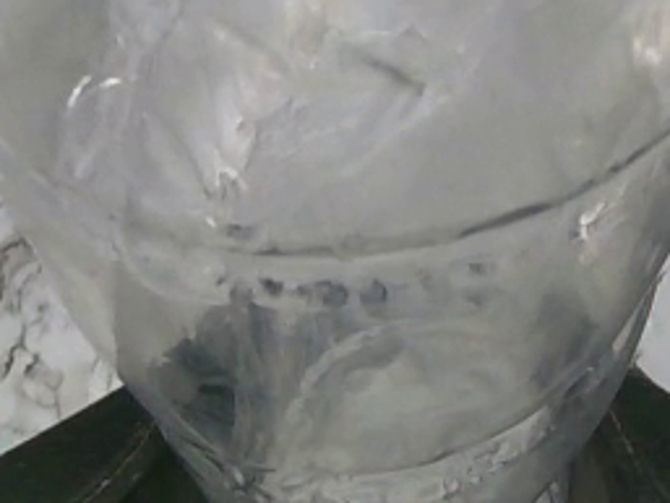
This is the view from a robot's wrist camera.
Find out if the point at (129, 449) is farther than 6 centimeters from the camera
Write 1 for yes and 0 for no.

1

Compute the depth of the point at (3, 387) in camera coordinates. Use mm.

335 millimeters

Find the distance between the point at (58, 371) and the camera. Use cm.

33.6 centimeters

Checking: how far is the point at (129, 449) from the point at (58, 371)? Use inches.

10.0 inches

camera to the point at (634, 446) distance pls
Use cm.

8.9 centimeters

